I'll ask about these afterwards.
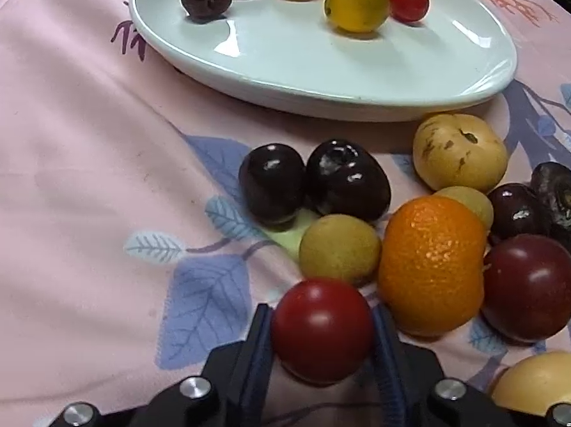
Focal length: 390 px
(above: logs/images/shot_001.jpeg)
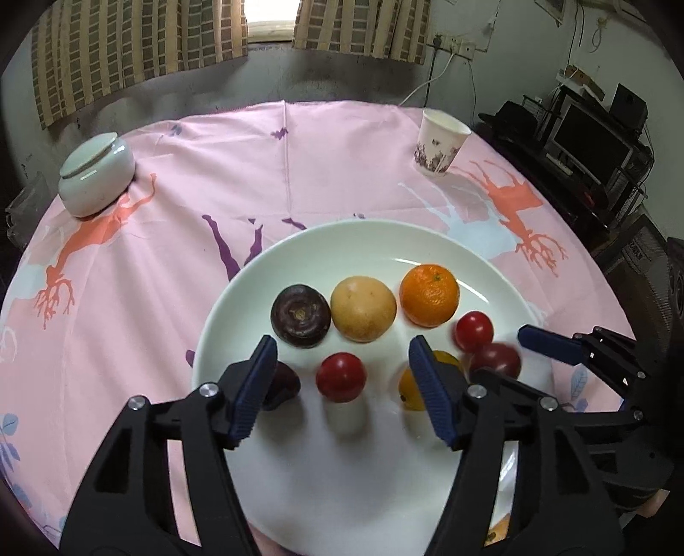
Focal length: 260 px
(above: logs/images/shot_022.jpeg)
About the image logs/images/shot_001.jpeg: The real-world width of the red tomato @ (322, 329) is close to 3.1 centimeters.
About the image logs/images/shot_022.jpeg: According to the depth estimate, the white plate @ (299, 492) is 11.4 centimeters from the camera.
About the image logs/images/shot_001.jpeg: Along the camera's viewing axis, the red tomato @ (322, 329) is 10.2 centimeters out.
